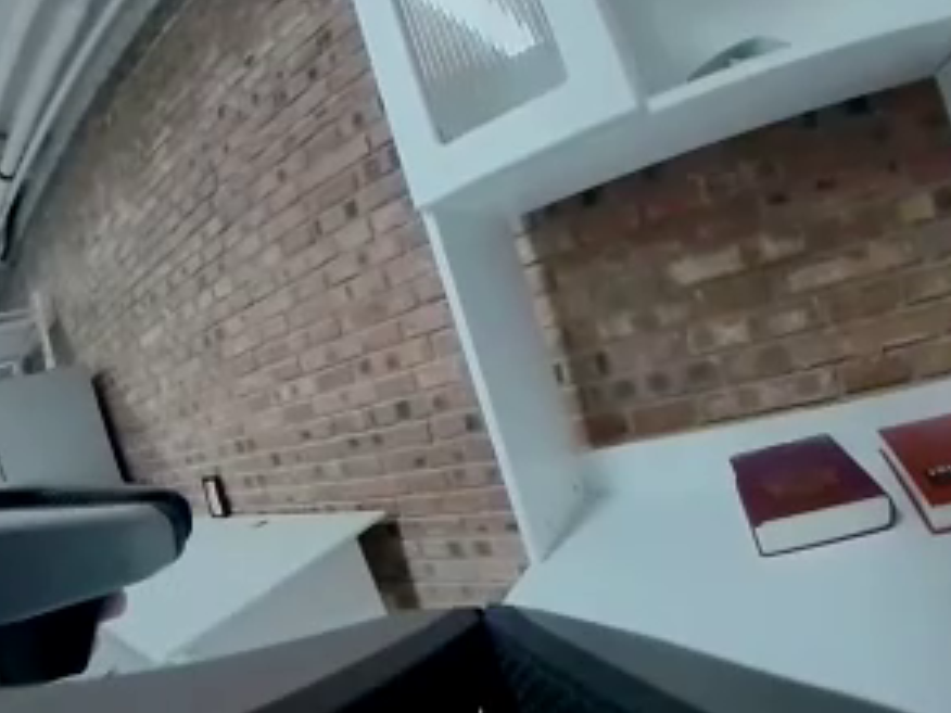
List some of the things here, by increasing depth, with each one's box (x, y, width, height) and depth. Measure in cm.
1. red hardcover book: [730, 436, 166, 121]; 51.2 cm
2. white desk: [88, 511, 296, 166]; 94.5 cm

